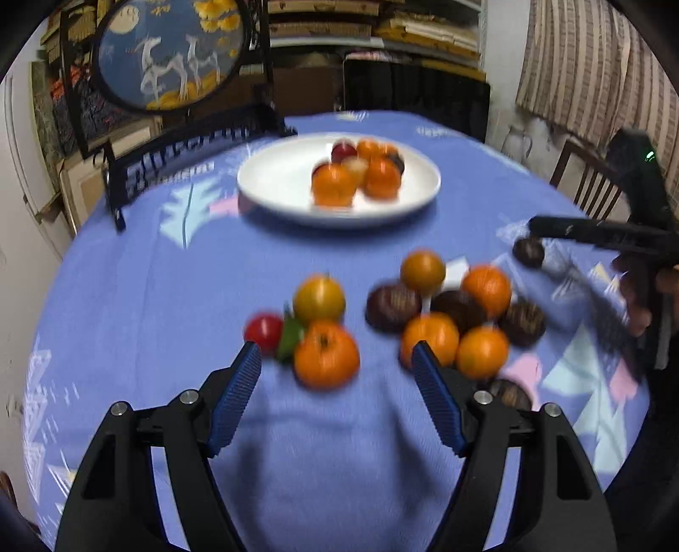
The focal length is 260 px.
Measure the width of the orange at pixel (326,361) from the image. ~3.9cm
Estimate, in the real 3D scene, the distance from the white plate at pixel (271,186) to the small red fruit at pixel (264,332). ~22.2cm
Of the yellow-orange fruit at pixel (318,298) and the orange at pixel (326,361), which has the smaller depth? the orange
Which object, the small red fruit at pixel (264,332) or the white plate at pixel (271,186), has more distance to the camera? the white plate
